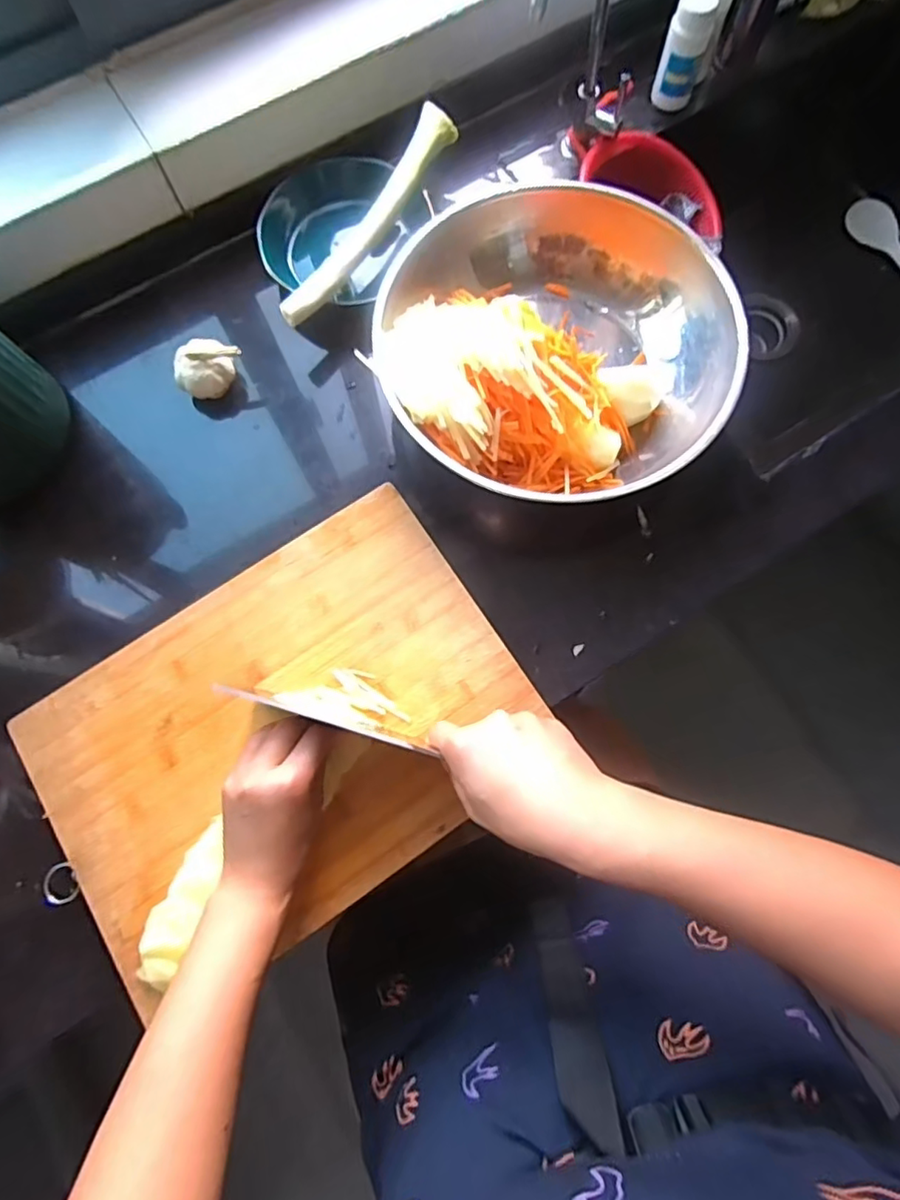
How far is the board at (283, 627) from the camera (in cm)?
47.3
